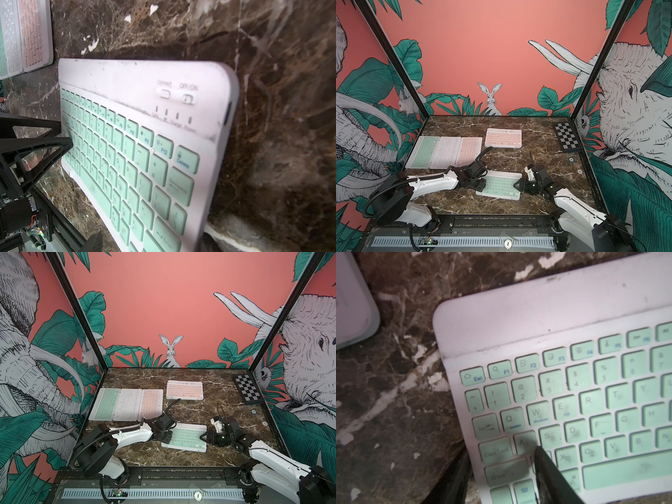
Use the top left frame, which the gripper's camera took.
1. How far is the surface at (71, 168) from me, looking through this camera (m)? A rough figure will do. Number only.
0.23
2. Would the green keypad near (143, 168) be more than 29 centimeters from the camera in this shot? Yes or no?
No
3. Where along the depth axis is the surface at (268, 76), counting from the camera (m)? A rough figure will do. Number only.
0.10
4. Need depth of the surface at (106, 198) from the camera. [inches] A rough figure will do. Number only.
7
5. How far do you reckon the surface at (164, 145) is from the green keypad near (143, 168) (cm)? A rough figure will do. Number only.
3
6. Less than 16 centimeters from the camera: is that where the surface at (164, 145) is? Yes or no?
Yes
